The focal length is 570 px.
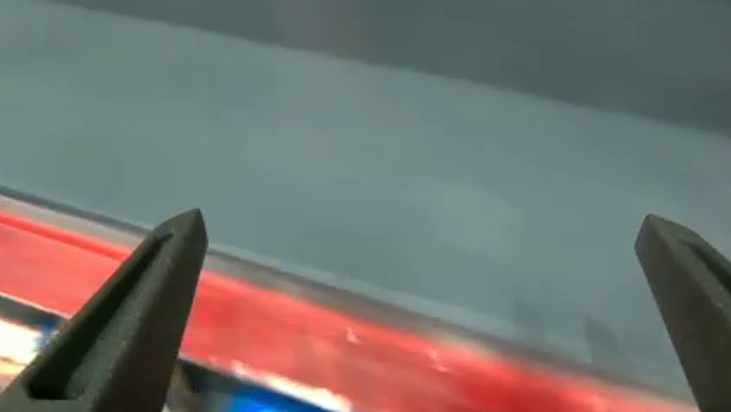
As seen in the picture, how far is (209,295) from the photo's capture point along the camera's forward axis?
0.220 metres

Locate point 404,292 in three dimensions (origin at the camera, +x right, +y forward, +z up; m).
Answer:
(0.015, 0.209, -0.033)

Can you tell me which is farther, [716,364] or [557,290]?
[557,290]

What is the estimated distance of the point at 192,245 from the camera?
11.5cm

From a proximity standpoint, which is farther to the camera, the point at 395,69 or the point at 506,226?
the point at 395,69

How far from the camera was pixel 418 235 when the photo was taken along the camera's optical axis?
0.750ft

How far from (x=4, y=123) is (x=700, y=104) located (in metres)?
0.354

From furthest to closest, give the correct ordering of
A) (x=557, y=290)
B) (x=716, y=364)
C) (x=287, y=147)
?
(x=287, y=147), (x=557, y=290), (x=716, y=364)

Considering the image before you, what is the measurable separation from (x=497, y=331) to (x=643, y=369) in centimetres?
5.1

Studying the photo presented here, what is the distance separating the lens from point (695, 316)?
0.097 m

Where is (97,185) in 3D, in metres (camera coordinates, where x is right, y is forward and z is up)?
(-0.121, 0.260, 0.009)

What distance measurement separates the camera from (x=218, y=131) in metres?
0.279

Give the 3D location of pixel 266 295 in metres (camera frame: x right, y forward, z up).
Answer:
(-0.038, 0.214, -0.035)

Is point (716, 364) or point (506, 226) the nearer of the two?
point (716, 364)

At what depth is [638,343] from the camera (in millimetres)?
191

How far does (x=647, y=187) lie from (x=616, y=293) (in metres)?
0.063

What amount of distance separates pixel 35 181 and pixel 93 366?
0.218m

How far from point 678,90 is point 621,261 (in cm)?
12.4

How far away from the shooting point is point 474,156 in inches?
10.21

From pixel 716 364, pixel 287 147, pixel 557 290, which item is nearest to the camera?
pixel 716 364

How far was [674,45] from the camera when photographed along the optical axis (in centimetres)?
31.5

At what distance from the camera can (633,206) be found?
235mm

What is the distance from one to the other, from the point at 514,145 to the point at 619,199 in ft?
0.174
